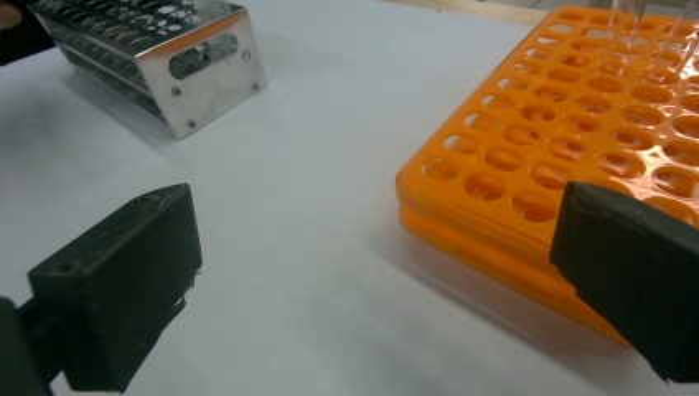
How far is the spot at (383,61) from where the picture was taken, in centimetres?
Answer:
35.7cm
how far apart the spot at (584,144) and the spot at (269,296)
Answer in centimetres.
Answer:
17.8cm
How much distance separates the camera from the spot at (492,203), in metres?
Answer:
0.156m
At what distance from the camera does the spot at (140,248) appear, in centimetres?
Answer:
6.5cm
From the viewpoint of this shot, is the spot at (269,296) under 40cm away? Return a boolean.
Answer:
true
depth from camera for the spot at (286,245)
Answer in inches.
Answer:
8.4in
